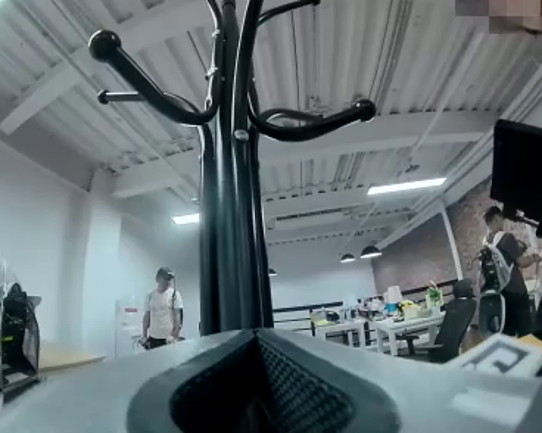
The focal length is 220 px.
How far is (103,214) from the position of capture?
2.470 m

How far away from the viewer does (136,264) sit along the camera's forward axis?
3107 millimetres

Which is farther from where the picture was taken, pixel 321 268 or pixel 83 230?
pixel 321 268

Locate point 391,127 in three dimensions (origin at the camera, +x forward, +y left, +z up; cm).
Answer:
(231.2, -137.6, 102.0)

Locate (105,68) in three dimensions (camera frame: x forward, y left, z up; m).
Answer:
(1.365, 1.343, 1.252)

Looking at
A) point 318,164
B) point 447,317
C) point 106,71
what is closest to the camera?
point 106,71

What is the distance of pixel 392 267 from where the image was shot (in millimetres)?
4411

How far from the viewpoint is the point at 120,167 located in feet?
8.613

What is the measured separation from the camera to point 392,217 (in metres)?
4.485

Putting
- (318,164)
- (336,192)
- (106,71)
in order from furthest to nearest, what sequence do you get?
(336,192)
(318,164)
(106,71)

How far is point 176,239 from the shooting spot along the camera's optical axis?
4.326 metres

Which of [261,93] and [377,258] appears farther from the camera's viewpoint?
[377,258]

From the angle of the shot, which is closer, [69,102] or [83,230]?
[69,102]

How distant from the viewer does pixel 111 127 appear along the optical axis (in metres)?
1.979

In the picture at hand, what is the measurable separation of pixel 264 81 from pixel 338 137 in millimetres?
1002

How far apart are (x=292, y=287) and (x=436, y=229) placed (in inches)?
126.82

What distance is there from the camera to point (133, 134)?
2.163 m

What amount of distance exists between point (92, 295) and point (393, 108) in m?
4.181

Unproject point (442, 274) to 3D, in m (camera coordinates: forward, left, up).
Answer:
(3.783, -3.432, -1.122)

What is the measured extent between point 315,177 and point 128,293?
11.243 feet

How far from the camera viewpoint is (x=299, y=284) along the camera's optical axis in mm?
4296

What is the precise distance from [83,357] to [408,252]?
17.933ft

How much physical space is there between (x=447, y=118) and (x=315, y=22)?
2051mm
